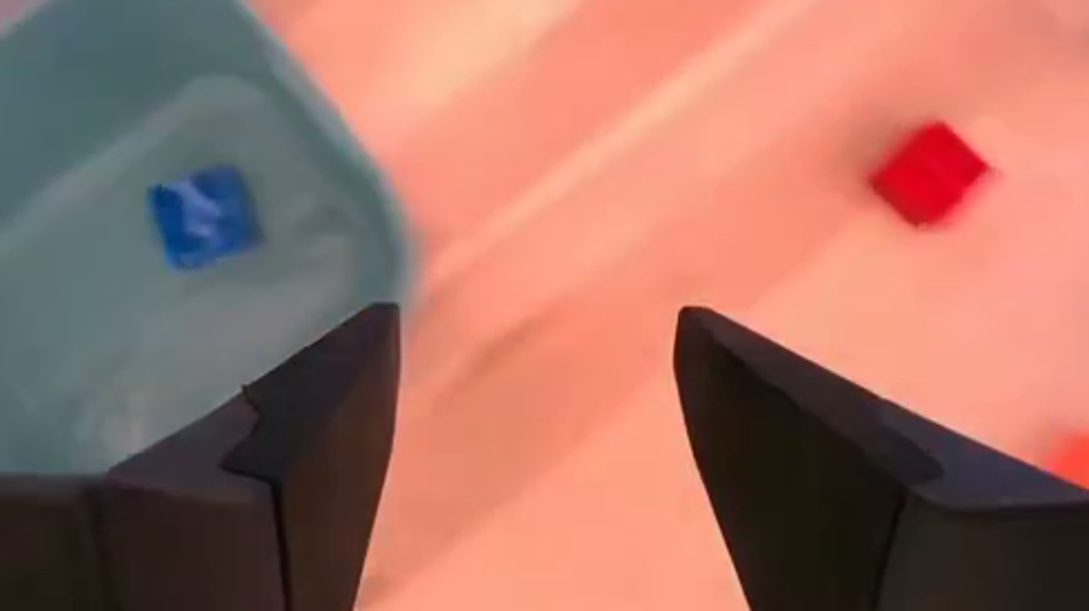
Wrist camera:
Question: What width must the gripper clear to close on the blue block at pixel column 205, row 214?
Answer: Around 1.4 inches, I'd say.

